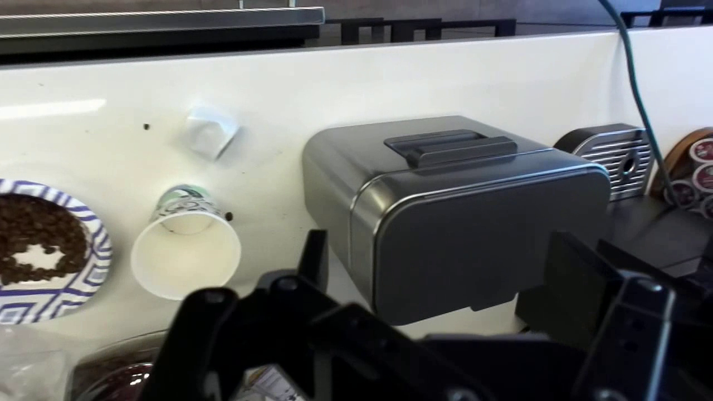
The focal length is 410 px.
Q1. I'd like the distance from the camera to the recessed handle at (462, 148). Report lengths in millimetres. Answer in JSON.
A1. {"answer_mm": 361}

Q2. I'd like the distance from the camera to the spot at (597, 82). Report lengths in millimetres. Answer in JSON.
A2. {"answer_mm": 600}

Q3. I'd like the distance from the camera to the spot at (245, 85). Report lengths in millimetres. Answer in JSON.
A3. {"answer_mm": 427}

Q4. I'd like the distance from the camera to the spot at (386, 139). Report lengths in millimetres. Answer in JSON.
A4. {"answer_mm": 417}

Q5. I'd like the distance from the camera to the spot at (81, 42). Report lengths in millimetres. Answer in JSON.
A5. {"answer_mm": 404}

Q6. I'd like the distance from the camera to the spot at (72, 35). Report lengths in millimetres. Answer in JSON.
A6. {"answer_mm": 397}

